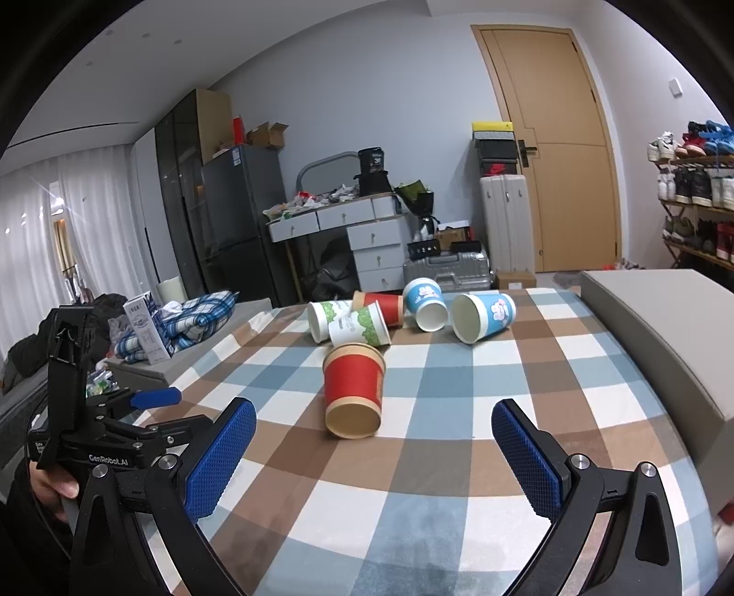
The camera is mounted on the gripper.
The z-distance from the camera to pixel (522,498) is 16.0 cm.
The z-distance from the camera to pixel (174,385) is 38.7 cm.
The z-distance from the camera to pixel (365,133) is 187.5 cm.
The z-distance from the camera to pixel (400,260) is 177.4 cm.
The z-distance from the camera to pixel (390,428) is 27.0 cm.
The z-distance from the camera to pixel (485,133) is 136.1 cm.
